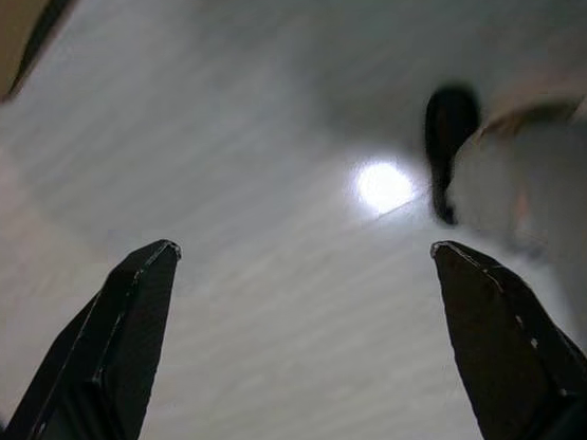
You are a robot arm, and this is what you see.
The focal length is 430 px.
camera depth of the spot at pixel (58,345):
7.2 cm.
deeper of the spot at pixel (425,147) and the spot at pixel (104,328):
The spot at pixel (425,147).
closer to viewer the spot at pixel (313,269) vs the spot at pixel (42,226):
The spot at pixel (313,269).
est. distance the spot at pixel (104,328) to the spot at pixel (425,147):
54.3 cm.
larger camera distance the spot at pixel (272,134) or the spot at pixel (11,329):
The spot at pixel (11,329).
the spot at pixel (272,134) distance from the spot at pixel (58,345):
52.1 cm.
